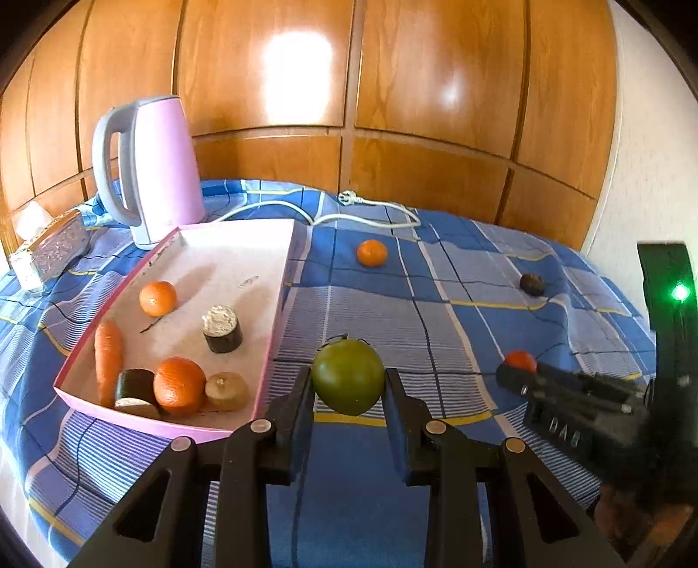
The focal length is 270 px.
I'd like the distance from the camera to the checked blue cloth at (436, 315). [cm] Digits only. 27.3
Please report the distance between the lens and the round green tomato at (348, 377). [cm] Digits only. 10.4
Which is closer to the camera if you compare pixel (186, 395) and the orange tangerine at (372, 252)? pixel (186, 395)
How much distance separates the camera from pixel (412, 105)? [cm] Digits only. 41.6
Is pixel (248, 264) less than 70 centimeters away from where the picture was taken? Yep.
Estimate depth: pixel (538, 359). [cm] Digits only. 22.4
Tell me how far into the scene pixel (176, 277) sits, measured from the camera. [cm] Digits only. 27.8
